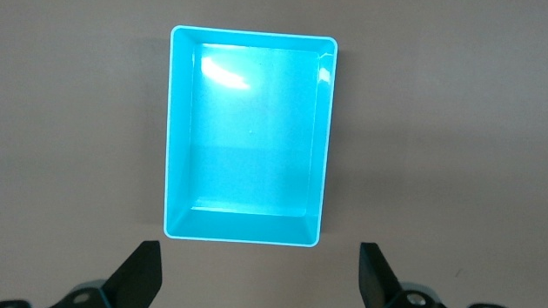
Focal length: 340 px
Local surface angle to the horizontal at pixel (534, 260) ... 0°
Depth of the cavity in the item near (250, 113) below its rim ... 96 mm
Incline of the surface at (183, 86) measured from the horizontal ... 86°
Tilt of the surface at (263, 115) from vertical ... 90°
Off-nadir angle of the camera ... 11°
